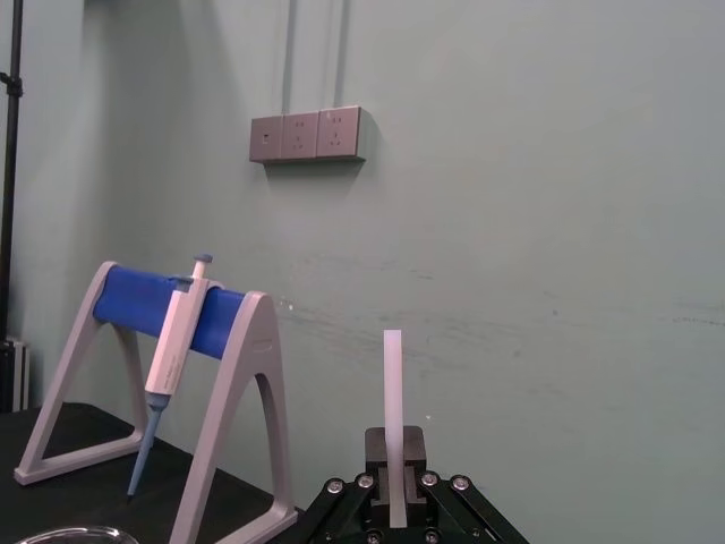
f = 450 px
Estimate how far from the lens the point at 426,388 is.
75.1 centimeters from the camera.

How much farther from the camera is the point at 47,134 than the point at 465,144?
Estimated 78.0 centimeters.

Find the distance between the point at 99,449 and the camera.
Around 61.3 centimeters.

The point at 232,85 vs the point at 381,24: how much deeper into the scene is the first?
20.8 centimeters farther.

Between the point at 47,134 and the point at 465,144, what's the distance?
That's roughly 149.1 centimeters.

